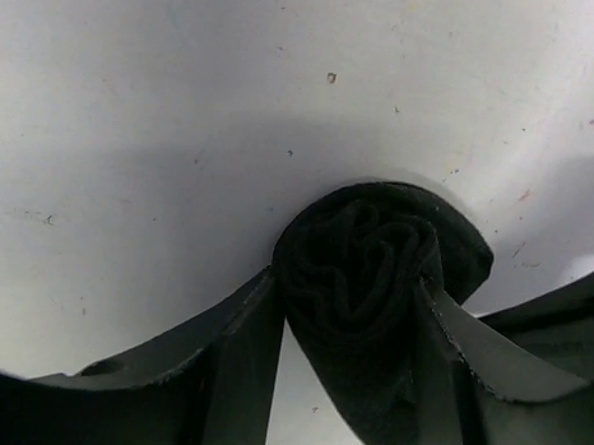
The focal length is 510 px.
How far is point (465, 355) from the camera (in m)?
0.09
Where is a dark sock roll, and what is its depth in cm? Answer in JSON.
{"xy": [351, 256], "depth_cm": 14.7}
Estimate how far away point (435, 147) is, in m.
0.17
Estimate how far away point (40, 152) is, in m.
0.11
